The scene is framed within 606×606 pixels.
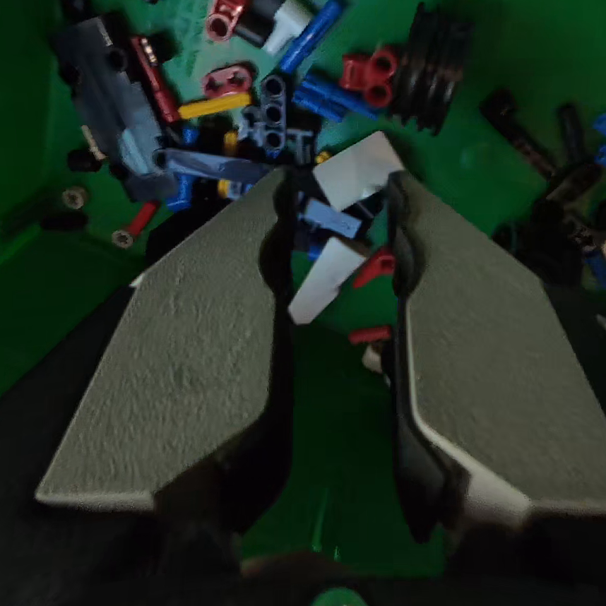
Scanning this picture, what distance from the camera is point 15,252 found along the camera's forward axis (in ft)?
0.666

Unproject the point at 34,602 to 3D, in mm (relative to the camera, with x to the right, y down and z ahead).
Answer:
(-25, 28, 61)

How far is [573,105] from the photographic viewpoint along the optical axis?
142 millimetres

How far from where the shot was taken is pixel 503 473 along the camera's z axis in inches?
2.66

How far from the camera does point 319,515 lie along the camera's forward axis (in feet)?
0.566

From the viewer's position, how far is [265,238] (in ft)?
0.346

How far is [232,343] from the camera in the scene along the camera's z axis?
8.6cm

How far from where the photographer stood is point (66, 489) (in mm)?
70

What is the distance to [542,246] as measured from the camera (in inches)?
6.06

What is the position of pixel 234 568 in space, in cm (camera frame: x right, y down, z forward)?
(-0.6, 2.6, 6.2)

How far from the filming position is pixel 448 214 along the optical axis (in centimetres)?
11.0
